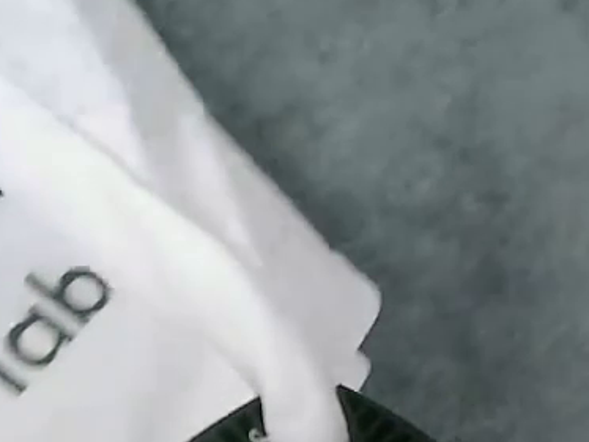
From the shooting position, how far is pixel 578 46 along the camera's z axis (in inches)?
10.13

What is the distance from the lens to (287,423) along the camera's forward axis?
0.378ft

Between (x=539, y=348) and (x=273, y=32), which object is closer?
(x=273, y=32)

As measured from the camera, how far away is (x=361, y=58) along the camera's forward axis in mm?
225

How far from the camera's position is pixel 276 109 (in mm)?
215

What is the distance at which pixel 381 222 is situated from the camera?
0.226 metres

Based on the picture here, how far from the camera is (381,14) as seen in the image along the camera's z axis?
228 millimetres

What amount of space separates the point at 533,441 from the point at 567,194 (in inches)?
3.62

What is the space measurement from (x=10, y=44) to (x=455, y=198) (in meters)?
0.139

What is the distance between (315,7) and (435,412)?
0.136m

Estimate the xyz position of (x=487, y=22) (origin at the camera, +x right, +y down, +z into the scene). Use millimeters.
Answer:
(66, -68, 243)

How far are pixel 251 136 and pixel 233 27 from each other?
3.1cm

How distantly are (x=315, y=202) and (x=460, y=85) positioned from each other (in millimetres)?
66

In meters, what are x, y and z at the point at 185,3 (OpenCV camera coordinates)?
(-0.030, -0.060, 0.206)

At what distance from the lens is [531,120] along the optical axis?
24.8 cm

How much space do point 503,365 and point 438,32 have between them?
117 mm

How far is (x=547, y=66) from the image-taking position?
0.824 ft

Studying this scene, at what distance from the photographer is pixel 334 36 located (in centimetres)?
22.2

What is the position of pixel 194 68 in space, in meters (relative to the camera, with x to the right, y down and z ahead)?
(-0.028, -0.043, 0.206)
